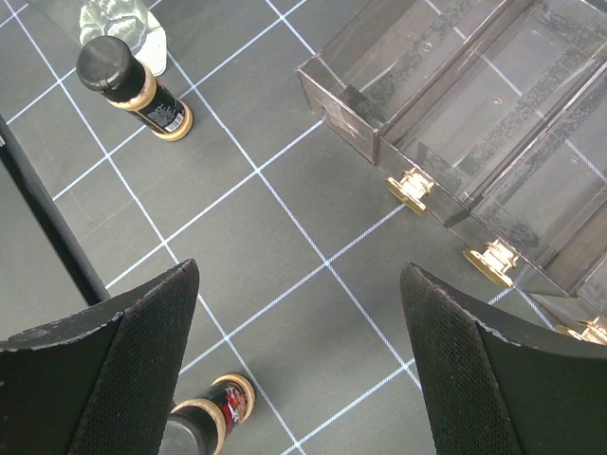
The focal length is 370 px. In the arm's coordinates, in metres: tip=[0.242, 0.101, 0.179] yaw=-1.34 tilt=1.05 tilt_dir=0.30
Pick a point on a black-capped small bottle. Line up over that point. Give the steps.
Black-capped small bottle: at (108, 70)
Spot straight below the gripper: (326, 282)
Offset right in the picture ≈ -0.140 m
Offset up in the picture ≈ 0.141 m
Picture right, in the arm's axes = (cos(yaw), sin(yaw)) = (cos(-1.34), sin(-1.34)) = (0.229, -0.973)
Picture up, in the arm's axes = (-sin(yaw), cos(yaw)) = (0.973, 0.229)
Move = offset right × picture right + offset up × picture up = -0.140 × (0.229, -0.973) + 0.141 × (0.973, 0.229) = (0.105, 0.169) m
Target = tip + move = (0.242, 0.101) + (0.105, 0.169) = (0.347, 0.270) m
Length of the move = √(0.105² + 0.169²) = 0.199 m
Already lined up (within 0.02 m)? 0.199 ≥ 0.02, so no
